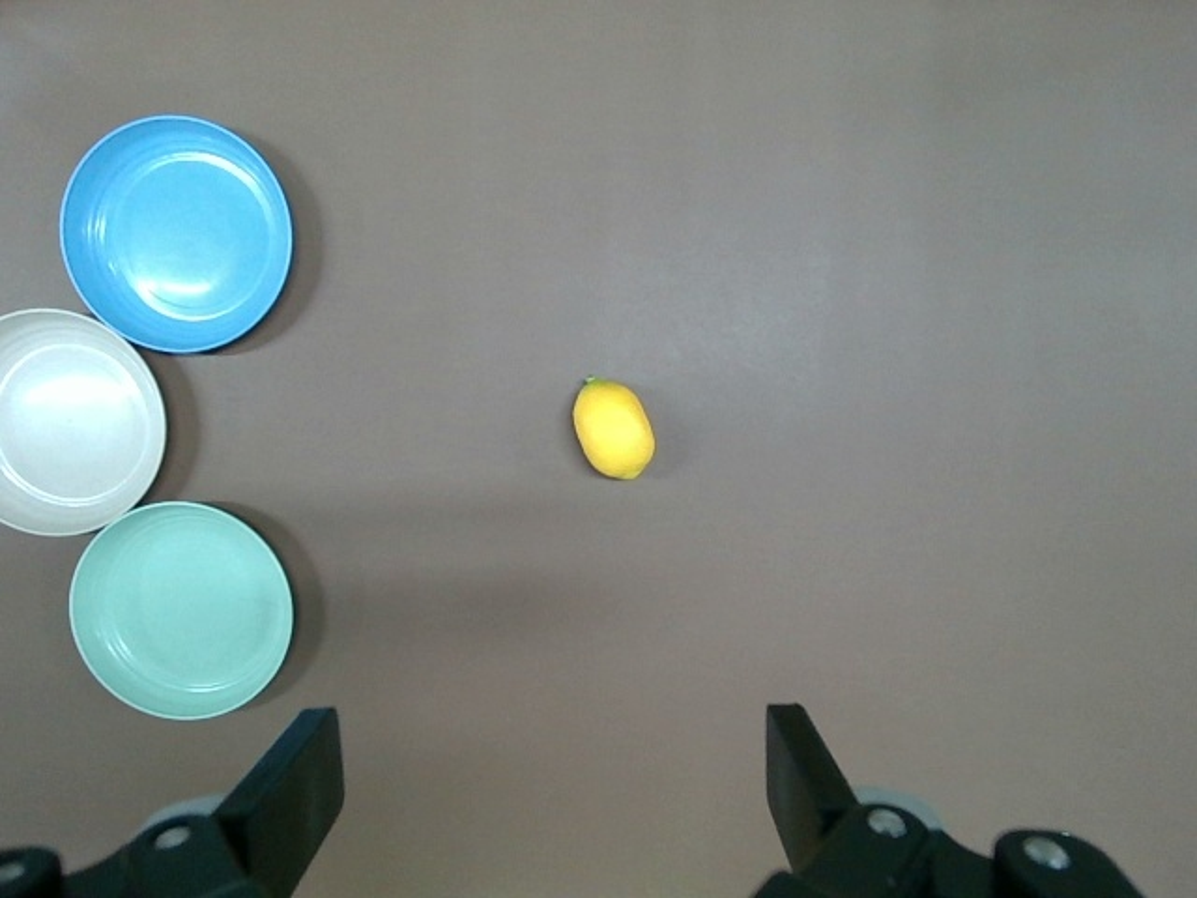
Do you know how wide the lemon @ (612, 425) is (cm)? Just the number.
6.1
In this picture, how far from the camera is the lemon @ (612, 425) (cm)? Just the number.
58.7
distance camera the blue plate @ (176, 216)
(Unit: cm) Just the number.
63.0
